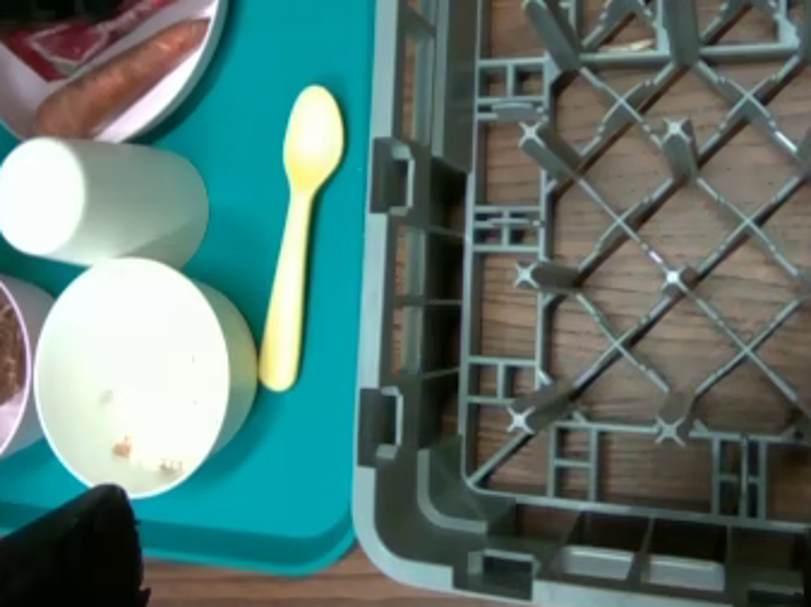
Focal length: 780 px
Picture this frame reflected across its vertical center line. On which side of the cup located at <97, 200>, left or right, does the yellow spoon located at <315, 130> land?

left

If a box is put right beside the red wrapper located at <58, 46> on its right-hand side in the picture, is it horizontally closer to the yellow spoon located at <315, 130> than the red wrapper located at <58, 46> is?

yes

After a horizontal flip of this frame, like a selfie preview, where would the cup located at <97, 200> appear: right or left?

right

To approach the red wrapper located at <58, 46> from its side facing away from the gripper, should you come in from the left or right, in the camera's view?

left

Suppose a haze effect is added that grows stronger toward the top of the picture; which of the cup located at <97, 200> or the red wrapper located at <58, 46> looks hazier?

the red wrapper

